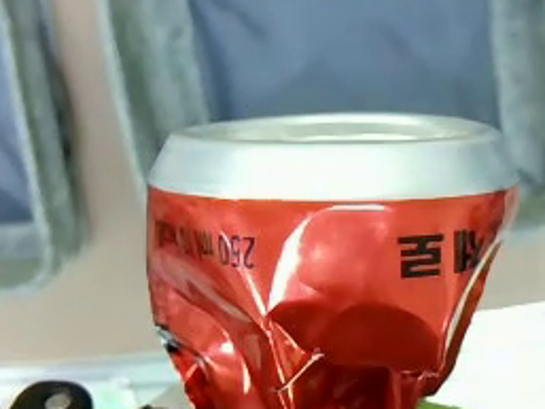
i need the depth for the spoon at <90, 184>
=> I don't see any spoon in this image.
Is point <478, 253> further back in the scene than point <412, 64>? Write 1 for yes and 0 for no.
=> 0
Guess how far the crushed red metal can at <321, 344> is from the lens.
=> Maybe 104 millimeters.
